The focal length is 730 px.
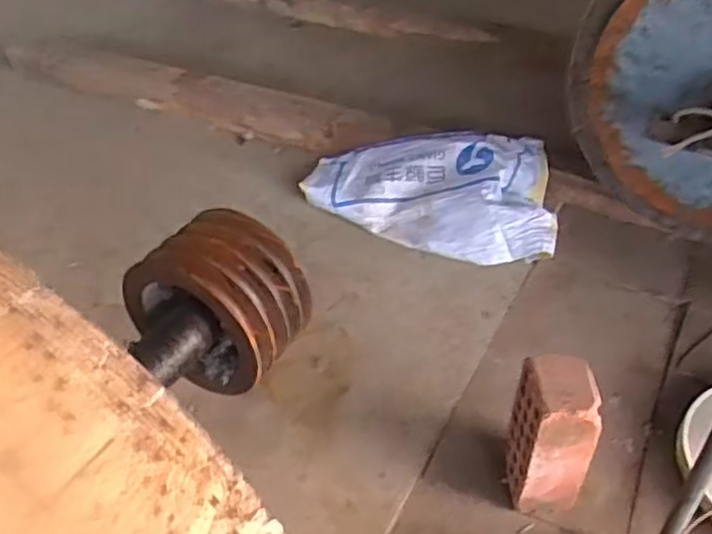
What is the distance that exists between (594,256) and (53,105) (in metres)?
1.320

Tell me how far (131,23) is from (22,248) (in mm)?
992

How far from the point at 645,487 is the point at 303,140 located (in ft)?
3.253

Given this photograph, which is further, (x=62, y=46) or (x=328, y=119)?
(x=62, y=46)

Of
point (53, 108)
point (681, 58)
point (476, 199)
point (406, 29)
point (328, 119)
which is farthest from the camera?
point (406, 29)

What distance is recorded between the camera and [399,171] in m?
1.472

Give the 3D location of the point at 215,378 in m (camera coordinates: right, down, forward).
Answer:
(-0.150, 0.119, 0.797)

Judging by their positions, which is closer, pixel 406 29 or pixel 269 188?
pixel 269 188

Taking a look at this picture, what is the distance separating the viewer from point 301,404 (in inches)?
45.67

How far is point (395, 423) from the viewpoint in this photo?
1.140 m

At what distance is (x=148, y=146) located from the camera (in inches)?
66.75

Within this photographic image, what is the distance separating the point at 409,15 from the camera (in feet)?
6.933

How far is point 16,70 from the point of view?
75.46 inches

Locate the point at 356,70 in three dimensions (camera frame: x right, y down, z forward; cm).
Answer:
(0.1, -52.4, 196.1)

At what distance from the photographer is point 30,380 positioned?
37.9cm

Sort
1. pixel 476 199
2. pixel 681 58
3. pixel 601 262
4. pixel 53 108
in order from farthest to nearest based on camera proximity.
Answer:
1. pixel 53 108
2. pixel 601 262
3. pixel 476 199
4. pixel 681 58

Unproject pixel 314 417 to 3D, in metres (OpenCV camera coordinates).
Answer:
(-0.065, 0.237, 1.159)

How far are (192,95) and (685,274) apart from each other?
1179mm

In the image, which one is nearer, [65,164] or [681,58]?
[681,58]

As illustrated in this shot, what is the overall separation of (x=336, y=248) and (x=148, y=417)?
1026 mm

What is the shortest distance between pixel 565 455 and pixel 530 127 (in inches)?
37.74

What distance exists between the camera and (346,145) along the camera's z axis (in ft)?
5.226

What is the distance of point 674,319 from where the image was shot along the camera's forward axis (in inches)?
50.81
